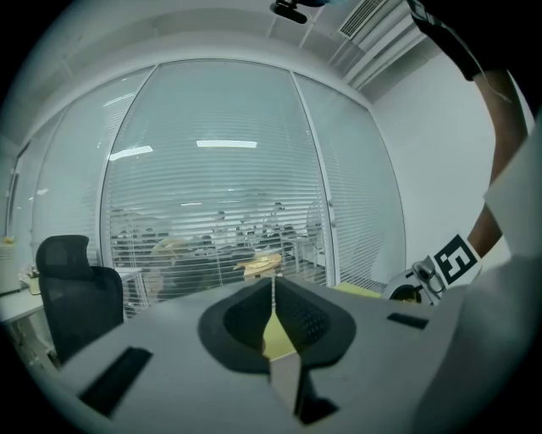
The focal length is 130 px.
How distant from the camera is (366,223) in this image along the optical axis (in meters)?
0.694

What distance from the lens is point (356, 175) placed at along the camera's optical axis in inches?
28.21

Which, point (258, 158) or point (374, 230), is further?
point (374, 230)

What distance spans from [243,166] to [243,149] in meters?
0.084

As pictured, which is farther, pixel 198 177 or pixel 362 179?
pixel 362 179

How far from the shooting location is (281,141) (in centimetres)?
57.9

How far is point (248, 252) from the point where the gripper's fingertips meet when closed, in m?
0.410

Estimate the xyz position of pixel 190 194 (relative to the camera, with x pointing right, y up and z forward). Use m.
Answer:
(-0.313, 0.082, 0.441)

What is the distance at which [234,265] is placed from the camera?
1.574 ft

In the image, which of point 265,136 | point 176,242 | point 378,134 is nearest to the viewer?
point 176,242

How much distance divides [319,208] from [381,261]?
68.6 cm

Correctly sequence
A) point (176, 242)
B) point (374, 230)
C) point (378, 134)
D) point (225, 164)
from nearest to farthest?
point (176, 242), point (225, 164), point (374, 230), point (378, 134)

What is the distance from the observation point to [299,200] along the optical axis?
22.51 inches

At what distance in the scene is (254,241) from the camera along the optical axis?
50.5cm

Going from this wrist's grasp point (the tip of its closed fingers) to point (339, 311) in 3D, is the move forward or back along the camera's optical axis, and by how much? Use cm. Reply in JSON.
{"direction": "back", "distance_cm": 5.6}

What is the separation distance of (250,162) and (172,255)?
0.493 m

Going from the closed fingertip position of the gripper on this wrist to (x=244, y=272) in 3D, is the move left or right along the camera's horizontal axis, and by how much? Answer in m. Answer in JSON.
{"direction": "left", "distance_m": 0.118}

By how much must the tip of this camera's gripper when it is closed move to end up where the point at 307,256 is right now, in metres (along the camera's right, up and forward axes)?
(0.162, -0.137, 0.458)

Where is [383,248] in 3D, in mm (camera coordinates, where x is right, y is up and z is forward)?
(818, -242, 742)

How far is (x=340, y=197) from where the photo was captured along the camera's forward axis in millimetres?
642

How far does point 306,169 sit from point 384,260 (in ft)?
2.946

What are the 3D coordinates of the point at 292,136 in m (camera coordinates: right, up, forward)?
(0.112, 0.420, 0.603)

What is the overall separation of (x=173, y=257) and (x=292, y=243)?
492mm

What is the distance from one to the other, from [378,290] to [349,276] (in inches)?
16.29

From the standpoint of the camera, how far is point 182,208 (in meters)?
0.428

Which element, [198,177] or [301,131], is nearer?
[198,177]

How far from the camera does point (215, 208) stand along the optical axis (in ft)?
1.537
